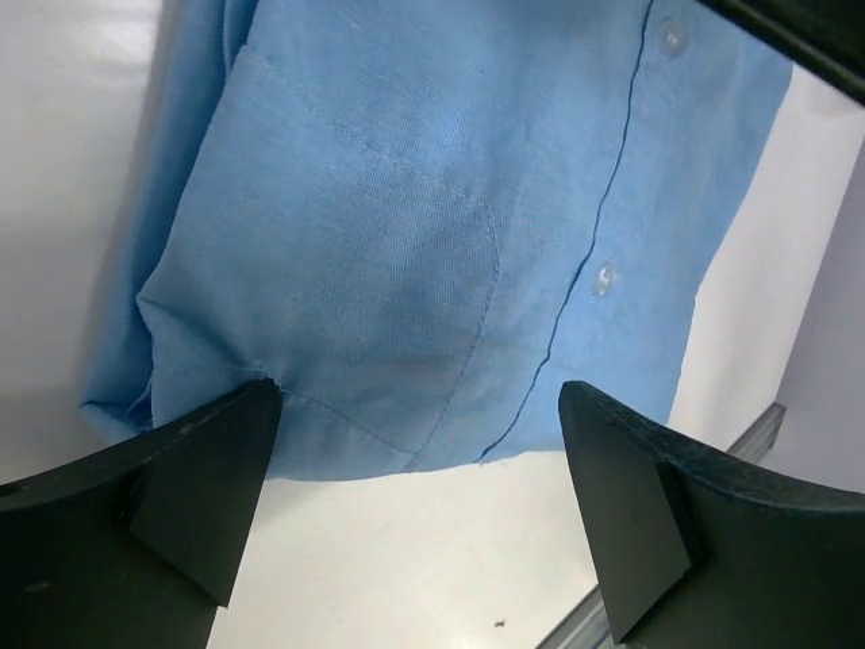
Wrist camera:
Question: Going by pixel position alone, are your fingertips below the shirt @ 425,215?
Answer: yes

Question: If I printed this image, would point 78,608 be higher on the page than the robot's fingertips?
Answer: no

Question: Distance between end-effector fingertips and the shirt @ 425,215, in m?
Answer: approximately 0.049 metres

